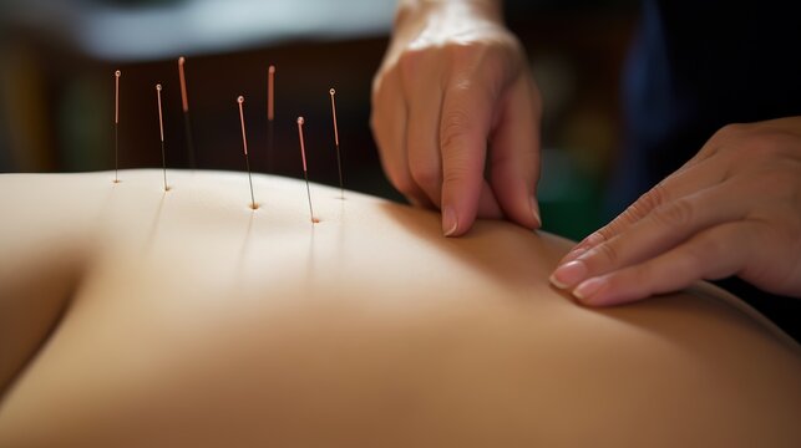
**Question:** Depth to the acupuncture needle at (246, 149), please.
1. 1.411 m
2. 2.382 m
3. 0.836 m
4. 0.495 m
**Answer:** 4. 0.495 m

